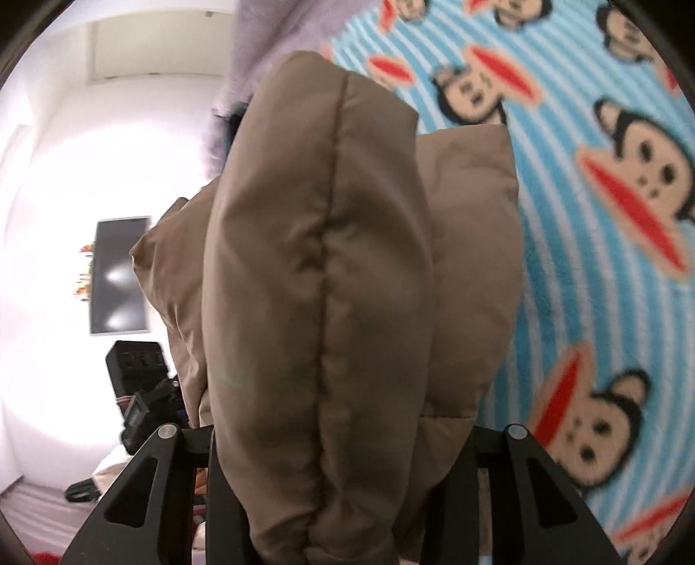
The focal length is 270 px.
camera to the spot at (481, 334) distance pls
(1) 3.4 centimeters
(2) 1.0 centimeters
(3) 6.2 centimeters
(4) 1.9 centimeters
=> 3
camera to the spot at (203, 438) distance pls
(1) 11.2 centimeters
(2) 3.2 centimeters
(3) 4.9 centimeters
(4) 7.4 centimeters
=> 4
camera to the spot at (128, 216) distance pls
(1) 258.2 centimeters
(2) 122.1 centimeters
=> 2
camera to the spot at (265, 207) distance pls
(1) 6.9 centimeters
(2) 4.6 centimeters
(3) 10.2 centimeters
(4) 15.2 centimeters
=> 2
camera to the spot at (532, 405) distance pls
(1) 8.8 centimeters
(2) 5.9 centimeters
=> 1
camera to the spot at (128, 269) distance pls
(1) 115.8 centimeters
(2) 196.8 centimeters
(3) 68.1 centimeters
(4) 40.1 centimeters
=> 1
